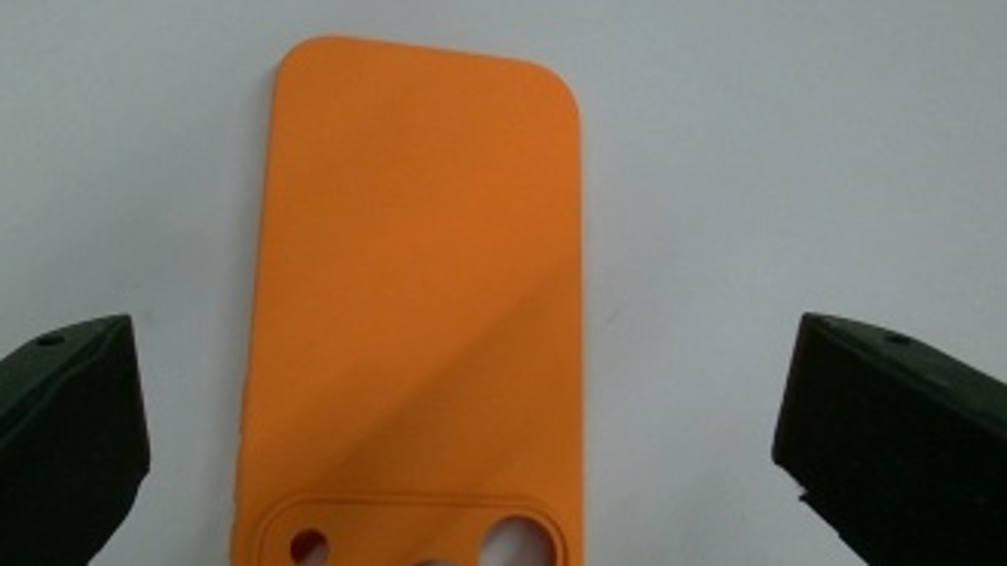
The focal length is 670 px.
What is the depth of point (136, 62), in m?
0.161
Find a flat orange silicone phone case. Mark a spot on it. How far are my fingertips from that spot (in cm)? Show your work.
Where the fingertips would meet: pixel (478, 351), depth ≈ 11.2 cm
Flat orange silicone phone case: pixel (414, 356), depth ≈ 14.7 cm
Forward = object depth - fingertip depth = 14.7 - 11.2 = 3.5 cm
Right of the fingertips ≈ -1.1 cm
Down from the fingertips ≈ 0.2 cm
Total distance = √(forward² + right² + down²) = √(3.5² + (-1.1)² + 0.2²) = 3.7 cm
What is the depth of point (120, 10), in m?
0.162
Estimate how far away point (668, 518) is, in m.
0.162
